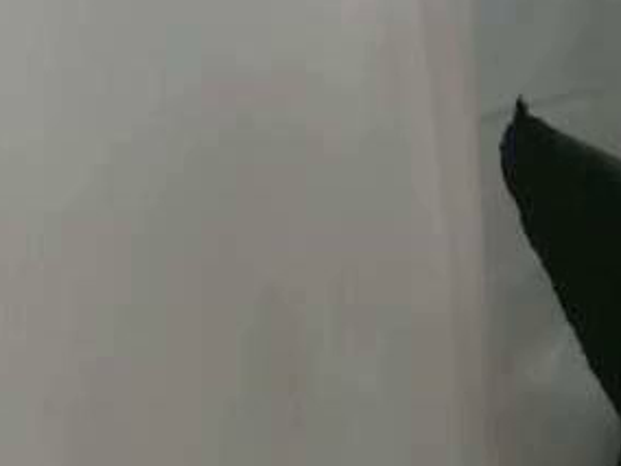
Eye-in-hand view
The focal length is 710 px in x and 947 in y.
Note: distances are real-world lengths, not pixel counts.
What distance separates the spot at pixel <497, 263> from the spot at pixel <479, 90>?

Around 2.6 inches

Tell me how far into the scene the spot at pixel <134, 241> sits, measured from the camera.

Around 14.5 inches

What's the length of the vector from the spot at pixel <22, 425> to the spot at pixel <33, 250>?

Around 2.9 inches

